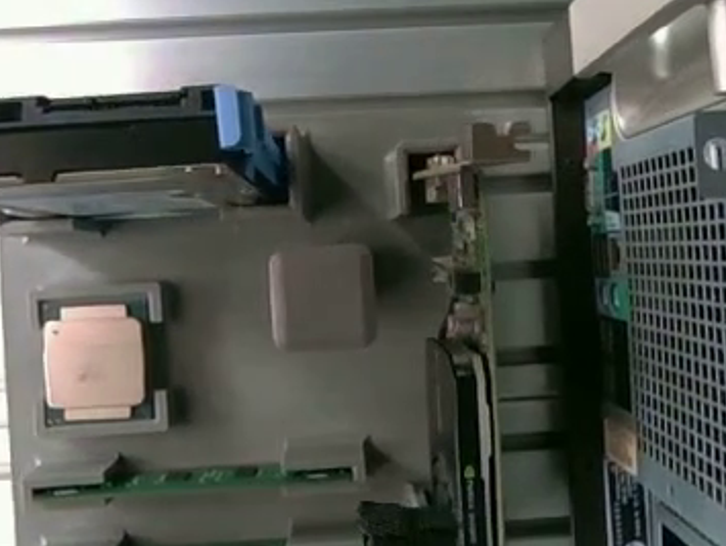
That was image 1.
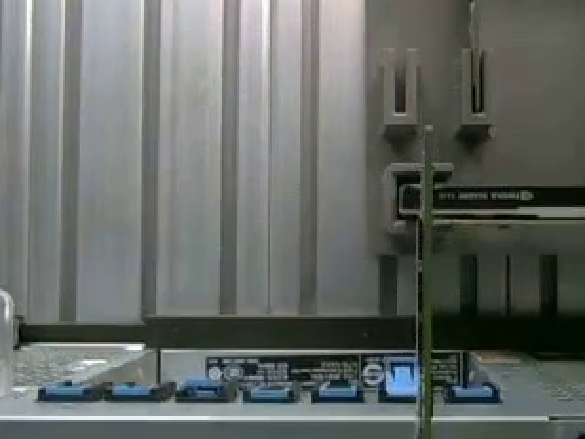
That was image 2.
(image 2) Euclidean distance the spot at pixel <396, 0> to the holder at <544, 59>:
7.9 centimeters
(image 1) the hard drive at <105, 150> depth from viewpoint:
21.5 centimeters
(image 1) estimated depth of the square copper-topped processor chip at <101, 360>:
34.9 centimeters
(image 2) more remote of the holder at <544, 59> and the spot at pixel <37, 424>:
The holder at <544, 59>
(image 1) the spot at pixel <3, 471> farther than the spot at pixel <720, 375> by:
13.3 centimeters
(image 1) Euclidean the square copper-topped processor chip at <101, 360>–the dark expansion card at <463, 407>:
16.0 centimeters
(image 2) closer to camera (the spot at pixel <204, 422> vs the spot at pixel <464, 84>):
The spot at pixel <204, 422>
